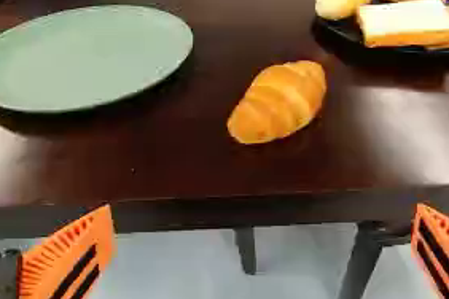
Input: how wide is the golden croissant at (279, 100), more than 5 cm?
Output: yes
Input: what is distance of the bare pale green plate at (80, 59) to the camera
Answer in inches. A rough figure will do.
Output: Estimated at 18 in.
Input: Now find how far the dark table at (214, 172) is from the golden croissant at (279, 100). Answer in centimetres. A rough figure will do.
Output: Around 9 cm, point to point.
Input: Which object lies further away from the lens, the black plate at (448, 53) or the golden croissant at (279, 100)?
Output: The black plate is the more distant one.
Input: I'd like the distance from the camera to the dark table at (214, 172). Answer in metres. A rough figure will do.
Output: That's 0.32 m.
